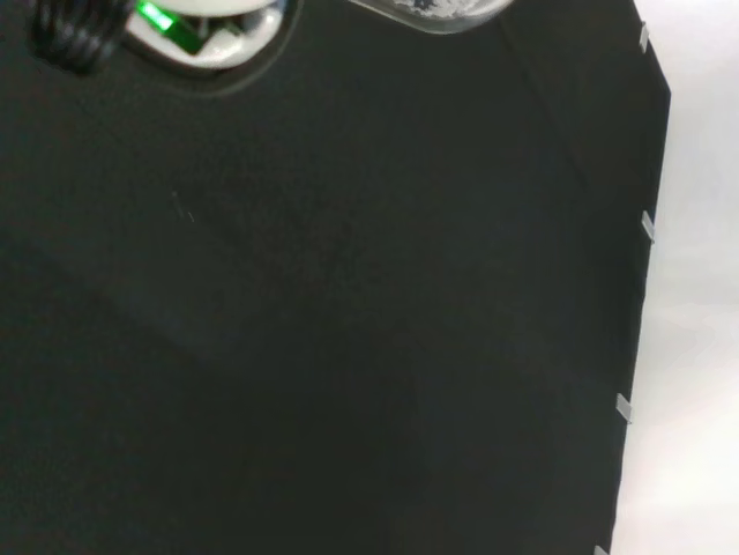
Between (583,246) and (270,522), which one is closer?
(270,522)

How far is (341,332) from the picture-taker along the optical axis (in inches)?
17.22

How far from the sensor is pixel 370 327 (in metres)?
0.46

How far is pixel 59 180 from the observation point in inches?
11.97

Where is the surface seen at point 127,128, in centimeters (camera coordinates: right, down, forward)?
(-11.4, -7.0, 33.2)

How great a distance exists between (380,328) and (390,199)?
0.09 m

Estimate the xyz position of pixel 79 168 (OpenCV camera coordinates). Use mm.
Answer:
(-128, -48, 311)

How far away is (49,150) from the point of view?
301mm

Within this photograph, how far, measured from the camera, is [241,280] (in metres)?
0.38

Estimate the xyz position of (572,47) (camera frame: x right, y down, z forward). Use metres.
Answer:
(0.213, -0.246, 0.759)

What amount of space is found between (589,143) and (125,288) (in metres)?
0.59

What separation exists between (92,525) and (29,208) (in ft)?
0.45

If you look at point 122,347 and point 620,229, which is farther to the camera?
point 620,229

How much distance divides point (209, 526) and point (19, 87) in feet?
0.72

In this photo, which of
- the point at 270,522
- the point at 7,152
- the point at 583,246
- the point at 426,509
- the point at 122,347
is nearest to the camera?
the point at 7,152

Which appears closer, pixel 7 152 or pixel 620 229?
pixel 7 152

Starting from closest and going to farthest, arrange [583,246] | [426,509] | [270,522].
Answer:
[270,522], [426,509], [583,246]

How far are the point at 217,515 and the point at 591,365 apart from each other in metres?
0.49

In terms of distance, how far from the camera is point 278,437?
0.39 metres

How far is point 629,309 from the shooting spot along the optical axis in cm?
84.4

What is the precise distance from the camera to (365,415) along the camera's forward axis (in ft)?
1.48

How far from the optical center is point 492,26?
622 millimetres

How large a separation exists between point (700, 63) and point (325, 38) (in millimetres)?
745
